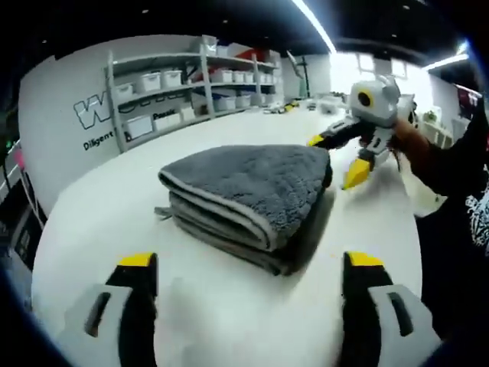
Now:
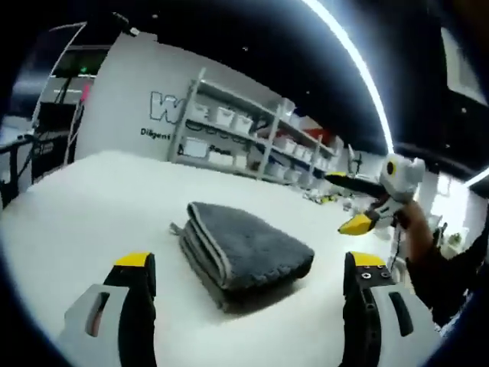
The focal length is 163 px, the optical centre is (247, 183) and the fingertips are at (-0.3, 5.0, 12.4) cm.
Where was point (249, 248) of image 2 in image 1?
[263, 182]
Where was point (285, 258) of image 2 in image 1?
[310, 170]
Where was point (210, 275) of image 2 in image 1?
[239, 242]
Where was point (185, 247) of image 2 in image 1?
[185, 225]
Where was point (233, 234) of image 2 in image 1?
[230, 176]
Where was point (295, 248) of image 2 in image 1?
[311, 154]
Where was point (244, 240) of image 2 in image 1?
[246, 175]
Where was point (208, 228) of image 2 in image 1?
[198, 187]
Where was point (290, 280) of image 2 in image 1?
[322, 193]
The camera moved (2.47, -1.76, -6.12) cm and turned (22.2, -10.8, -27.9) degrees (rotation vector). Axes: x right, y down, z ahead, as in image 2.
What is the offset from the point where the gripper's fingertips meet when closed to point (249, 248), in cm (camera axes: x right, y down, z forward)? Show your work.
Match in image 1: (263, 182)
Lens distortion: small
With the camera's turn undone = (263, 182) rotated by (-22.2, 10.8, 27.9) degrees = (279, 264)
Parallax in x = 279 - 249 = 30 px
Pixels from centre = 279 - 247 = 32 px
Depth = (focal length * move right - pixels from centre * move ahead) / parallax = (163 * 2.47 - 32 * (-6.12)) / 30 = (402.61 - (-195.84)) / 30 = 598.45 / 30 = 19.9 cm
Right of the camera ≈ 0.2 cm
Down from the camera ≈ 8.5 cm
Offset = (right, down, depth) - fingertips = (0.2, 8.5, 19.9) - (-0.3, 5.0, 12.4) = (0.5, 3.5, 7.5) cm
Between the fingers? no
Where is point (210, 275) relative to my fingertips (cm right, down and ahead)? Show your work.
Match in image 1: (239, 242)
Lens distortion: too large to triangulate
Depth ≈ 16.3 cm
Right of the camera ≈ -4.3 cm
Down from the camera ≈ 10.7 cm
Offset = (right, down, depth) - fingertips = (-4.3, 10.7, 16.3) - (-0.3, 5.0, 12.4) = (-4.0, 5.7, 3.9) cm
Between the fingers? no
